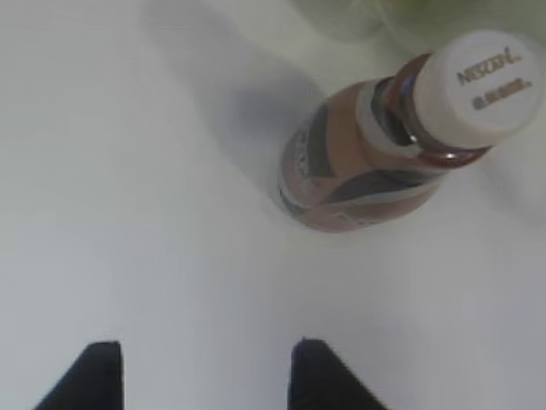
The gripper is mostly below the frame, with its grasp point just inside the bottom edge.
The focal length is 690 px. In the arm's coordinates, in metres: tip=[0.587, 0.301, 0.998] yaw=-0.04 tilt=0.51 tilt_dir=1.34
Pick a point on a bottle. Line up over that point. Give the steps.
Bottle: pixel (381, 144)
Spot straight below the gripper: (153, 330)
Error right in the picture ~ 0.071 m
Error up in the picture ~ 0.068 m
Picture right, in the arm's axes = (cos(yaw), sin(yaw)) = (cos(-0.04), sin(-0.04)) = (0.999, -0.040)
Picture up, in the arm's axes = (-sin(yaw), cos(yaw)) = (0.040, 0.999)
Move = error right * picture right + error up * picture up = 0.071 * (0.999, -0.040) + 0.068 * (0.040, 0.999) = (0.074, 0.065) m
Target = tip + move = (0.587, 0.301) + (0.074, 0.065) = (0.661, 0.366) m
Distance to move = sqrt(0.074**2 + 0.065**2) = 0.098 m
Lined up already (within 0.02 m)? 0.098 >= 0.02, so no
